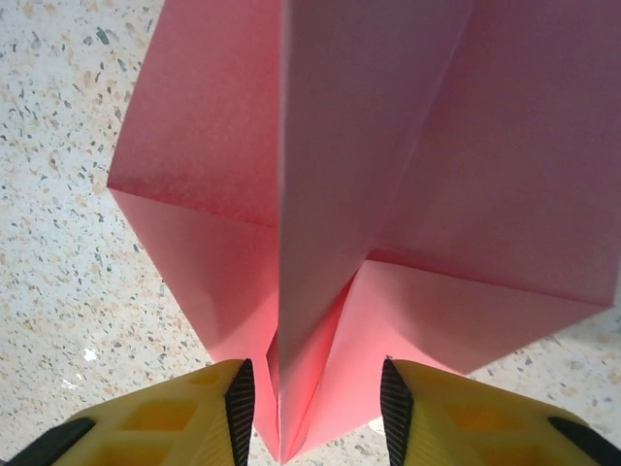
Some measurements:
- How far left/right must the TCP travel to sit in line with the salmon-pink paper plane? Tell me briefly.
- Just about 0.007 m to the right.
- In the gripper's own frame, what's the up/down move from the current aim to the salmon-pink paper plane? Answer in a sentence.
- The salmon-pink paper plane is 0.051 m up.
